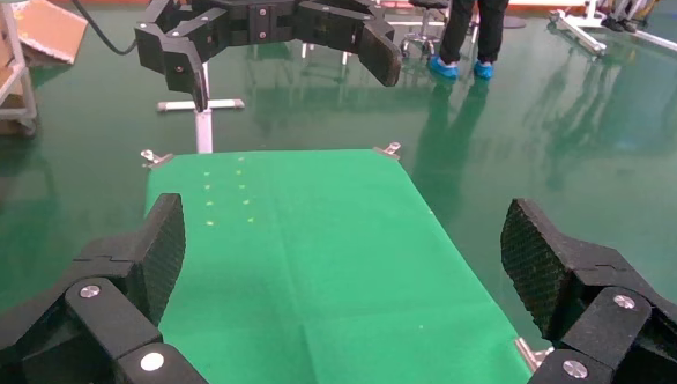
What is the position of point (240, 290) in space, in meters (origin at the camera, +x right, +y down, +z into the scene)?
(-0.165, 0.166, 0.845)

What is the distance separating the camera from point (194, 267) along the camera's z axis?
886 millimetres

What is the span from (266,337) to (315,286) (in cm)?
13.4

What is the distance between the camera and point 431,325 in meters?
0.79

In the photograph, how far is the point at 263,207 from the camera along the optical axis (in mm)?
1042

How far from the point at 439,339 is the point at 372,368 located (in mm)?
116

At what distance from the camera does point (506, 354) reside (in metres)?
0.74

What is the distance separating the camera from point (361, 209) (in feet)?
3.41

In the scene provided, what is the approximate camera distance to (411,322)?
2.607 feet

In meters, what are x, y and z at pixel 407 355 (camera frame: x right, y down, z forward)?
(0.098, 0.237, 0.740)

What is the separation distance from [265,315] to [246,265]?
4.97 inches

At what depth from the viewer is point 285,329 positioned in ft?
2.55

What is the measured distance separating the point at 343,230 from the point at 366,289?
16.3 centimetres

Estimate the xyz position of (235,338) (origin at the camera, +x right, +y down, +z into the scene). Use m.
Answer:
(-0.157, 0.220, 0.758)

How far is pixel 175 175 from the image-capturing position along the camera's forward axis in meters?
1.15

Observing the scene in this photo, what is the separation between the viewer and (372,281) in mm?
871
